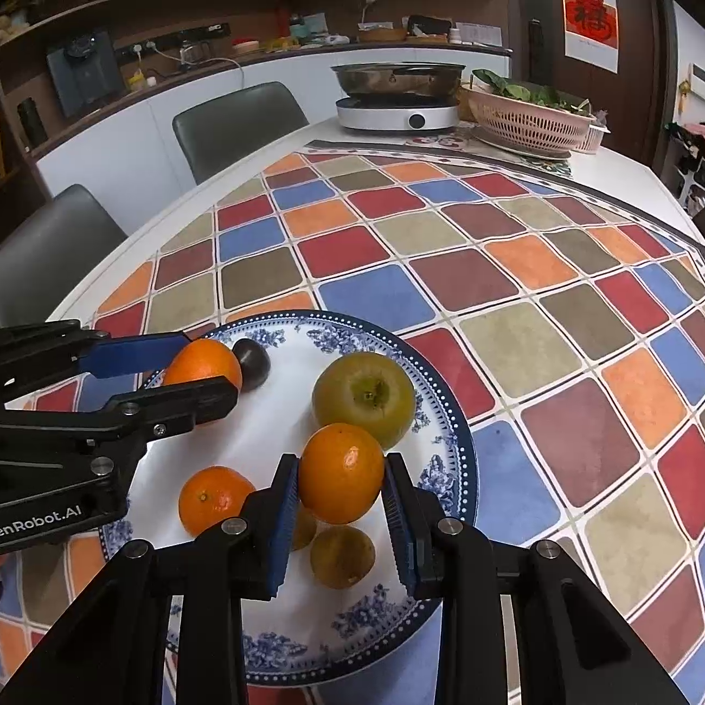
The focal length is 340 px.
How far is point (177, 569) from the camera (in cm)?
6.3
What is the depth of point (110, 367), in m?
0.129
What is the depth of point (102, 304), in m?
0.300
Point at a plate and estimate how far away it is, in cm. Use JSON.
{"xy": [315, 632], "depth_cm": 11.4}
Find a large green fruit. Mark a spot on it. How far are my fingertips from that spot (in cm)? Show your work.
Where the fingertips would meet: pixel (343, 465), depth ≈ 12.9 cm
Large green fruit: pixel (364, 390), depth ≈ 14.2 cm
Forward = object depth − fingertip depth = 14.2 − 12.9 = 1.3 cm
Right of the fingertips ≈ 0.9 cm
Down from the fingertips ≈ -2.9 cm
Total distance = √(forward² + right² + down²) = √(1.3² + 0.9² + (-2.9)²) = 3.3 cm
